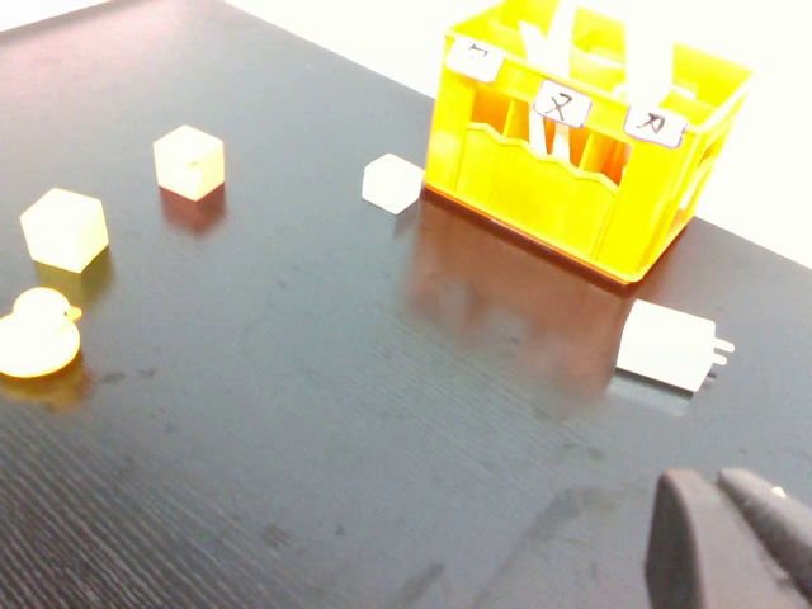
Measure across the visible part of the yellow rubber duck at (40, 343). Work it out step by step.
True size ~ 4.9 cm
Endpoints: (40, 288), (40, 376)
Size in the image = 376 - 288 = 88 px
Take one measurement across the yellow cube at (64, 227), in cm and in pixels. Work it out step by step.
True size ~ 5.0 cm
Endpoints: (54, 265), (75, 193)
Size in the image = sqrt((75 - 54)**2 + (265 - 193)**2) = 75 px
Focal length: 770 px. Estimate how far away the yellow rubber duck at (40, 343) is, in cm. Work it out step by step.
Depth = focal length * true size / size in the image = 770 * 4.9 / 88 = 42.9 cm
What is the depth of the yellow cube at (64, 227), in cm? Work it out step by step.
Depth = focal length * true size / size in the image = 770 * 5.0 / 75 = 51.3 cm
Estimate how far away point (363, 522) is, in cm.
40.0
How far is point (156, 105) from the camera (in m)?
0.67
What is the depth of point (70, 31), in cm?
73.6
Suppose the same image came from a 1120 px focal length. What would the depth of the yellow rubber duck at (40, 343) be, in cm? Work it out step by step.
Depth = focal length * true size / size in the image = 1120 * 4.9 / 88 = 62.4 cm
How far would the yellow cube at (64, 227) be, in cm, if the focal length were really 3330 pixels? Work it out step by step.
Depth = focal length * true size / size in the image = 3330 * 5.0 / 75 = 222.0 cm
